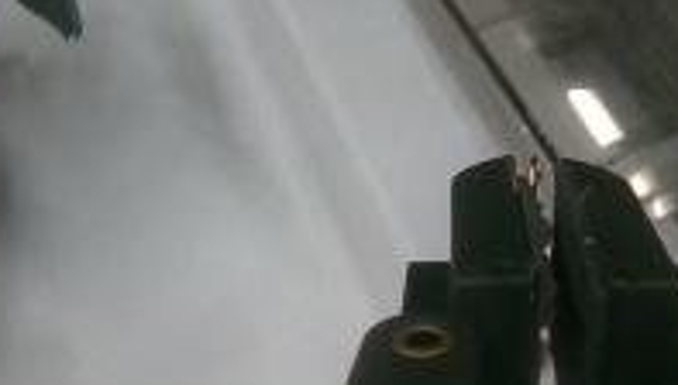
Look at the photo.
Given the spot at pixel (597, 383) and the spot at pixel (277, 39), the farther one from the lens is the spot at pixel (277, 39).
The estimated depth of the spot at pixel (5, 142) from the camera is 30.7 cm.
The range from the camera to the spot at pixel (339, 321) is 24.8 cm.
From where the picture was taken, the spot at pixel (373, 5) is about 32.3 cm away.
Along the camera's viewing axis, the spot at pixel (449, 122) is 28.5 cm out.
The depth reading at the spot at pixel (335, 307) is 25.1 cm.
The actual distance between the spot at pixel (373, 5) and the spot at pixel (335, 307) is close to 14.0 cm.
